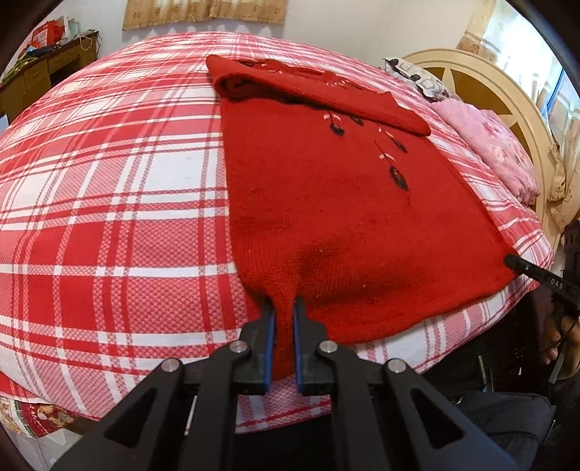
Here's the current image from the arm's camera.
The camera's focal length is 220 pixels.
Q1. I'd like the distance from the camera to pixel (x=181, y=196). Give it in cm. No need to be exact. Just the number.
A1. 14

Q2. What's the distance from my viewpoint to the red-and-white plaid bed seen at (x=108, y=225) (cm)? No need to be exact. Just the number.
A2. 11

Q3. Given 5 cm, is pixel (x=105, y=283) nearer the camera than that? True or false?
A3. False.

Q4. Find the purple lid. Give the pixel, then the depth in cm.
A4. Purple lid not found.

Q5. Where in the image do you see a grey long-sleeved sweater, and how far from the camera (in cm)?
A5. Not in this picture.

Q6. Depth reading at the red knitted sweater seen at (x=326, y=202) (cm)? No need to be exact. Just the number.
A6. 15

